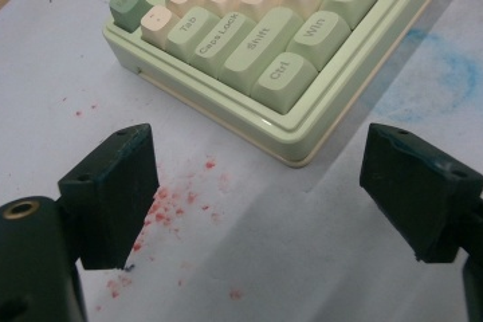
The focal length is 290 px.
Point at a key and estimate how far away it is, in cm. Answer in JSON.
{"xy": [324, 32], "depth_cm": 11.2}
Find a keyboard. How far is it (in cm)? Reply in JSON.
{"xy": [270, 63], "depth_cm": 12.0}
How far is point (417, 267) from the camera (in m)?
0.10
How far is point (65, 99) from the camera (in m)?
0.20
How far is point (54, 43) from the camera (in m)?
0.24
